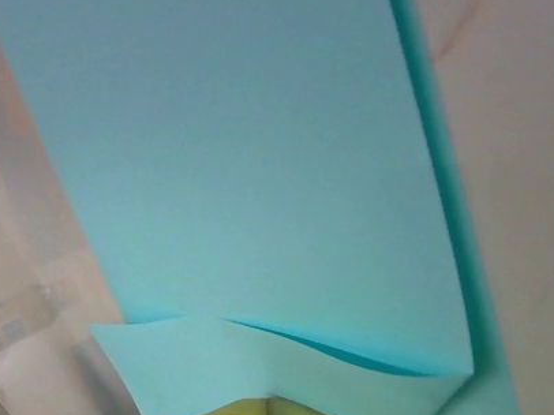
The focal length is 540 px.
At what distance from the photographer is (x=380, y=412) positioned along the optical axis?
2.80 inches

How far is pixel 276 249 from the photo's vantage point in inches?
2.89

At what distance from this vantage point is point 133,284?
11.5cm

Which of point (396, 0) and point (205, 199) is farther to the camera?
point (205, 199)

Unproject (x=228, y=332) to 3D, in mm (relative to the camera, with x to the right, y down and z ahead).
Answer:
(-8, 21, 91)

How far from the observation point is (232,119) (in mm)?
69

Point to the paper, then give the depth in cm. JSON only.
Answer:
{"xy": [236, 138], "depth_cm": 7.0}

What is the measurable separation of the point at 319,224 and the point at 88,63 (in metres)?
0.05

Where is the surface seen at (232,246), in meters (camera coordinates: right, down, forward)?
(-0.007, 0.006, 0.081)

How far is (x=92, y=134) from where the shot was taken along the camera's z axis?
3.92 inches

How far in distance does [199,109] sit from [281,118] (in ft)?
0.05

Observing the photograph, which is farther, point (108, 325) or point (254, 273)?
point (108, 325)

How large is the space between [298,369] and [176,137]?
1.55 inches

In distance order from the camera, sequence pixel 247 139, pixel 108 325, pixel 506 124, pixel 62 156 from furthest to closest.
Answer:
pixel 108 325
pixel 62 156
pixel 247 139
pixel 506 124

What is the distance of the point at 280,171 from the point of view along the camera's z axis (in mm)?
66

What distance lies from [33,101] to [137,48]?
0.159ft

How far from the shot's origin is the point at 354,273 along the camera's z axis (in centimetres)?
6.4

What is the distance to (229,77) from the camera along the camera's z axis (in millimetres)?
66
